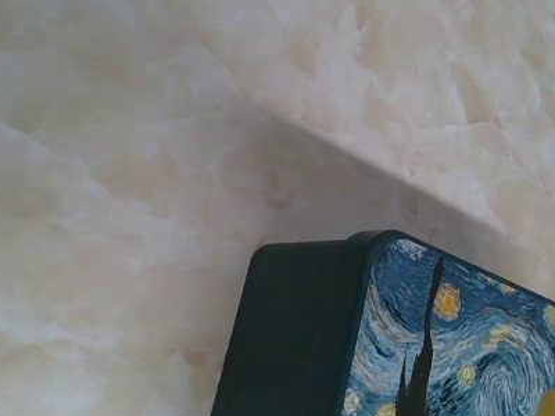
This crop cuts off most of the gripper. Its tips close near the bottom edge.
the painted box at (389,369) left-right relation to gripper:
right
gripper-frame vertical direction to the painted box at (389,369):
down
